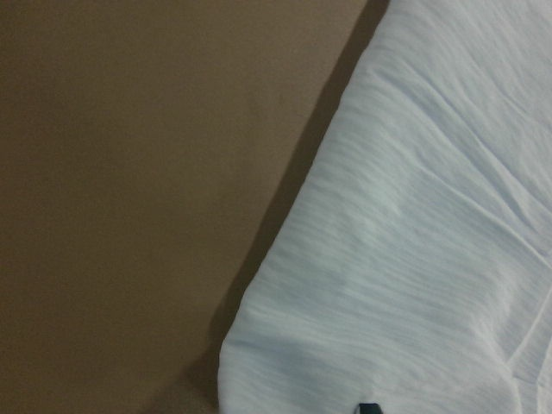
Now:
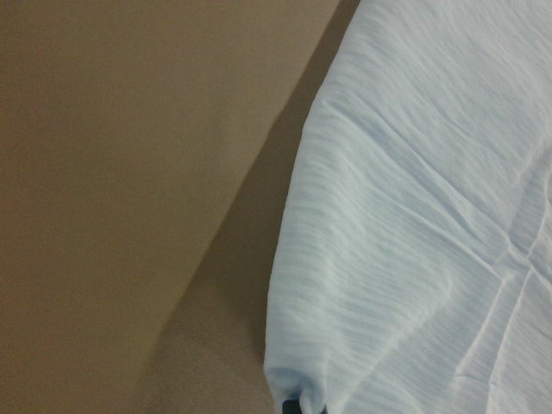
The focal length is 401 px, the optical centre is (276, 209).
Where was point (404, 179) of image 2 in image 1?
[457, 159]
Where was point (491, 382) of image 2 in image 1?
[538, 383]
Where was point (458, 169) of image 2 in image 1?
[513, 150]
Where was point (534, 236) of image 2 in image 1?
out of view
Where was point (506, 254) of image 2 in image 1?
out of view
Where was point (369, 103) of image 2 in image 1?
[422, 72]
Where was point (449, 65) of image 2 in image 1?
[507, 33]
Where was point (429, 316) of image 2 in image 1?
[478, 312]
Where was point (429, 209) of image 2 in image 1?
[481, 193]
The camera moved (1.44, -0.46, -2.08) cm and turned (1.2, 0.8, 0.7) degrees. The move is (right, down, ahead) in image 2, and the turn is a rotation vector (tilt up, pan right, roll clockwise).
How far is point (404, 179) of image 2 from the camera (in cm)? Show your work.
Same point in image 1: (457, 159)
Lens distortion: small
Without the rotation = (457, 159) rotated by (-1.2, -0.8, -0.7) degrees = (449, 166)
Disparity in x = 449 - 404 = 45 px
Pixels from centre = 449 - 276 = 173 px
Depth = (focal length × move right - pixels from centre × move ahead) / disparity = (401 × 1.44 - 173 × (-2.08)) / 45 = (577.44 - (-359.84)) / 45 = 937.28 / 45 = 20.8 cm
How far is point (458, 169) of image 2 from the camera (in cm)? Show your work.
Same point in image 1: (513, 150)
Lens distortion: small
Without the rotation = (513, 150) rotated by (-1.2, -0.8, -0.7) degrees = (504, 156)
Disparity in x = 504 - 458 = 46 px
Pixels from centre = 504 - 276 = 228 px
Depth = (focal length × move right - pixels from centre × move ahead) / disparity = (401 × 1.44 - 228 × (-2.08)) / 46 = (577.44 - (-474.24)) / 46 = 1051.68 / 46 = 22.9 cm
